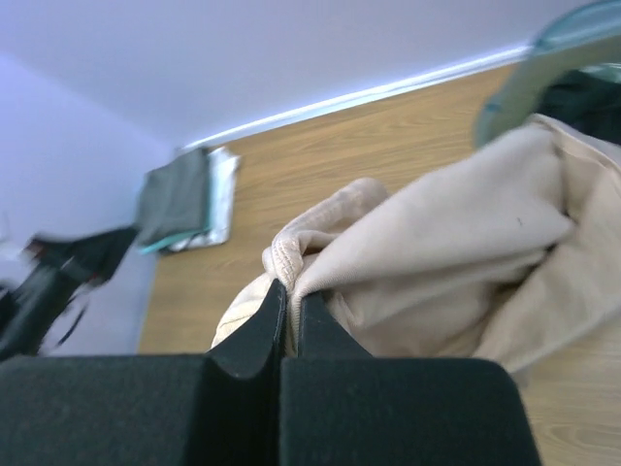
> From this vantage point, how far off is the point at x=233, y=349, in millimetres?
81 mm from the camera.
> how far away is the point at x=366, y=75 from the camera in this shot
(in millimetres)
693 mm or so.
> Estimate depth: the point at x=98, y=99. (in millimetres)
Roughly 882 mm from the viewpoint.
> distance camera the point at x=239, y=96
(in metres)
Somewhere near 0.807 m.
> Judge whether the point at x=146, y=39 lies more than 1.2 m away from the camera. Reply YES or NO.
NO
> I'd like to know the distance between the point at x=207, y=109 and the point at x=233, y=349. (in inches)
~34.5 in
